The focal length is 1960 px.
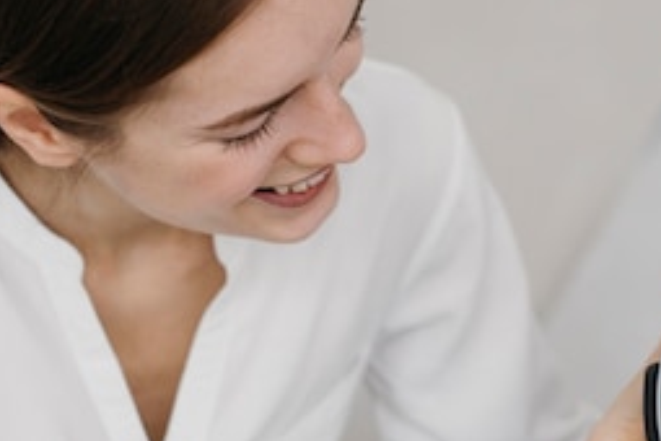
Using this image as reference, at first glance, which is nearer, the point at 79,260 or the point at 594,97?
the point at 79,260

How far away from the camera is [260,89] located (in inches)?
36.2

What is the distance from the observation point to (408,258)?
3.84 feet

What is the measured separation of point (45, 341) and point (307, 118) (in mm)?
218

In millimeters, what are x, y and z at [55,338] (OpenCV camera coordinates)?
(-146, 63, 1065)

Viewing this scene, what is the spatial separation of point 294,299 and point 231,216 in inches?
6.0

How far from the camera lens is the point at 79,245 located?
1087mm

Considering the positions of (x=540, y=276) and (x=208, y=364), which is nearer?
(x=208, y=364)

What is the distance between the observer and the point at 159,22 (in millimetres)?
905

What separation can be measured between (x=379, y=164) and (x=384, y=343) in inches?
5.2

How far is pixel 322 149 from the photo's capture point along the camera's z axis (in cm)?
94

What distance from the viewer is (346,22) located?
3.07 ft

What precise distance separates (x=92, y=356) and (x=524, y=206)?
2.29 ft

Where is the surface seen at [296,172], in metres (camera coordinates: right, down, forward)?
(-0.02, -0.02, 0.96)

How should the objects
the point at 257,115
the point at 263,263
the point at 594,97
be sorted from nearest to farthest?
the point at 257,115, the point at 263,263, the point at 594,97

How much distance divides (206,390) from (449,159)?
0.20 m

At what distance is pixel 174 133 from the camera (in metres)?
0.94

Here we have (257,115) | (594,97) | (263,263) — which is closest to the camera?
(257,115)

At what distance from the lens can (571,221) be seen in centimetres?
168

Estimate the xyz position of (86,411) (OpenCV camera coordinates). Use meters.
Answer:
(-0.13, 0.10, 1.07)

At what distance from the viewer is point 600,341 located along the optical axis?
5.61 ft

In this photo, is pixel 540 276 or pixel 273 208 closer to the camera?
pixel 273 208

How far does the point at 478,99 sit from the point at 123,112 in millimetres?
777
